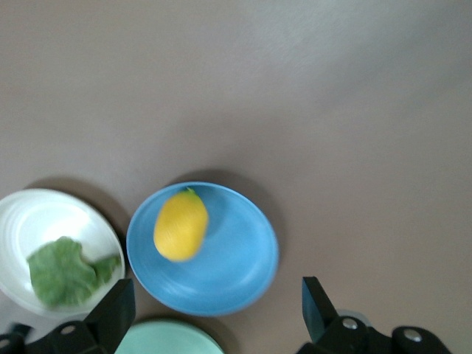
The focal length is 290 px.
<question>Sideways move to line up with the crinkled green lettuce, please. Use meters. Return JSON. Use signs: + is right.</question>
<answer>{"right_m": -0.241}</answer>
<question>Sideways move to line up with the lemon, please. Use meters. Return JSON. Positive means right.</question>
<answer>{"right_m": -0.053}</answer>
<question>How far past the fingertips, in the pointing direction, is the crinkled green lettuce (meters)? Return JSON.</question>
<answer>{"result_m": 0.240}</answer>
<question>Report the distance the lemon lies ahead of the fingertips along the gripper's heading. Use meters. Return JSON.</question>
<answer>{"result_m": 0.174}</answer>
